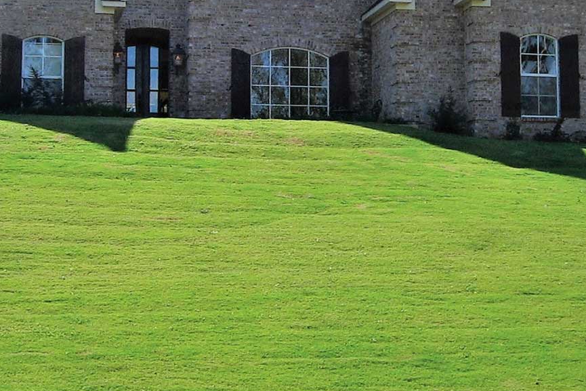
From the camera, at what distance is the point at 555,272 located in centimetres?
1351

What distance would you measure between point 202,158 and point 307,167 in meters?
1.95

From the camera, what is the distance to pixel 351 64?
26931 millimetres

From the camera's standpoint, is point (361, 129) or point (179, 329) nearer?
point (179, 329)

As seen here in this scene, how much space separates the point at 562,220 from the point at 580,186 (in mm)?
2981

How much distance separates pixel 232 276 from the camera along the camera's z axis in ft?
41.4

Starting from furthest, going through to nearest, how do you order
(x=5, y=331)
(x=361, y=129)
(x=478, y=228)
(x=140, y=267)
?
(x=361, y=129) → (x=478, y=228) → (x=140, y=267) → (x=5, y=331)

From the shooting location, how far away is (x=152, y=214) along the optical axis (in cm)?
1509

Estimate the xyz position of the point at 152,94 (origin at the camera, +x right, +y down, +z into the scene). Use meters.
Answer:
(-3.79, -2.74, 27.50)

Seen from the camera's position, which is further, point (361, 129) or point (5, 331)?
point (361, 129)

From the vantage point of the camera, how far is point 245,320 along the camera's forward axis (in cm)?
1132

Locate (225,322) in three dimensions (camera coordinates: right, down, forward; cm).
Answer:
(-73, 137, 1125)

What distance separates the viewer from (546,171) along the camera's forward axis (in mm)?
20192

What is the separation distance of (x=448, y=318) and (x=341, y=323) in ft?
4.15

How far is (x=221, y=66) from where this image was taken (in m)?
26.4

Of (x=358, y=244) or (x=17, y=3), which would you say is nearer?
(x=358, y=244)

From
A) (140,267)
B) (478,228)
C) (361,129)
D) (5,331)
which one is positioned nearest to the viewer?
(5,331)

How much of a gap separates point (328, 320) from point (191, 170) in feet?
22.8

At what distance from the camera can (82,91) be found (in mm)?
24970

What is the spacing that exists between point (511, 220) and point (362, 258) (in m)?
3.32

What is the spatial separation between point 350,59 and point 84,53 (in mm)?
6949

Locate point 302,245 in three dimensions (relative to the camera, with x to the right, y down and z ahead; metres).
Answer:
(0.13, 0.68, 14.02)

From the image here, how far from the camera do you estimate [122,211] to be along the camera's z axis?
15.2 m
